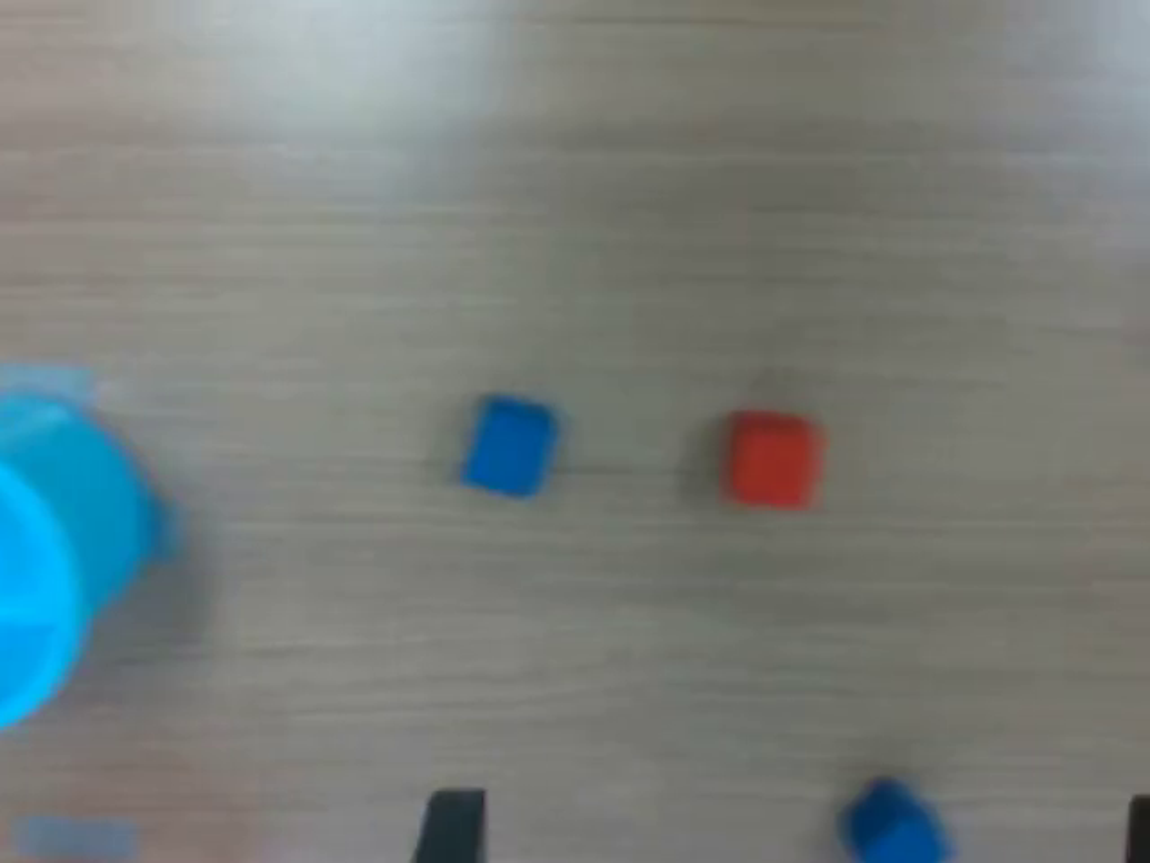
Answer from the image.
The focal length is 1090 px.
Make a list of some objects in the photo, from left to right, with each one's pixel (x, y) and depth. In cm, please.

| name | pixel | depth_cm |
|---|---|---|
| blue cup | [79, 522] | 33.5 |
| blue cube | [514, 441] | 35.3 |
| red cube | [775, 459] | 35.3 |
| blue cube | [888, 822] | 39.1 |

